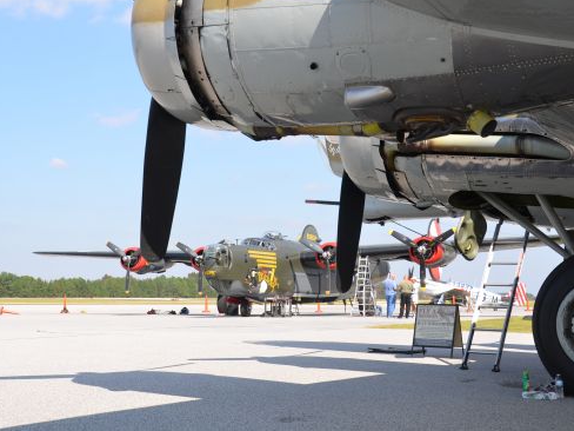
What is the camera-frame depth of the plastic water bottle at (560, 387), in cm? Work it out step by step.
Edges: (557, 374), (560, 398)
Real size across the line of sight ≈ 22.4 cm
Size in pixels = sqrt((560 - 557)^2 + (398 - 374)^2) = 24 px
Focal length ≈ 730 px
Depth = focal length * real size / size in pixels = 730 * 22.4 / 24 = 681.3 cm
